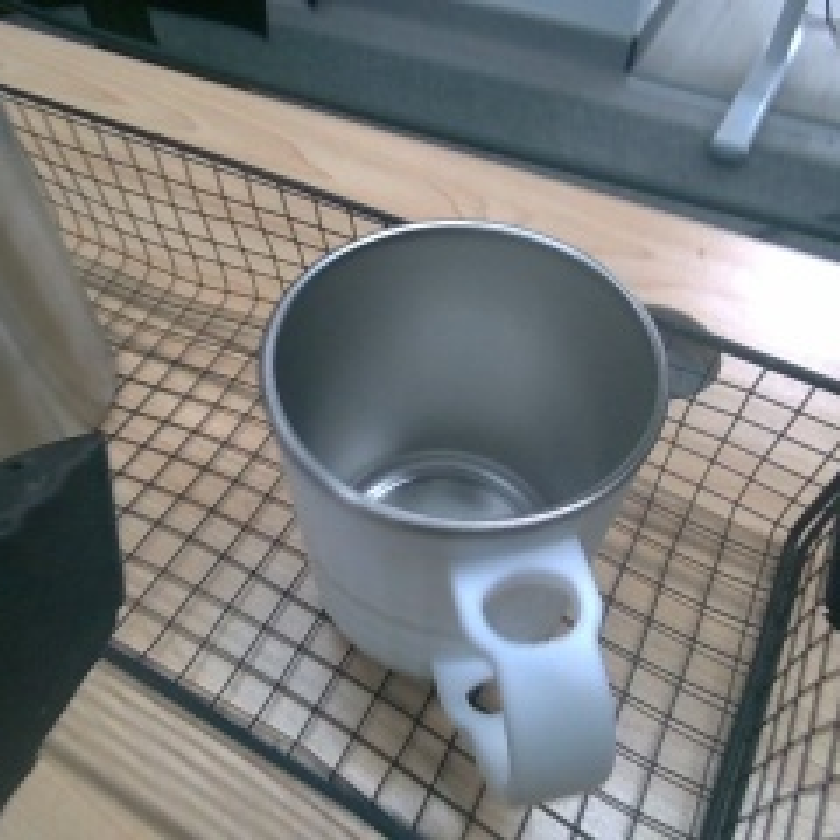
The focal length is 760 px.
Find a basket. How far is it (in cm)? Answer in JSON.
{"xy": [754, 708], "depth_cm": 21.7}
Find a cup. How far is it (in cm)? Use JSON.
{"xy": [463, 379], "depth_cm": 23.1}
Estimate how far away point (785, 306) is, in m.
0.317
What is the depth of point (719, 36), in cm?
171.7
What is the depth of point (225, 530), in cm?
25.4
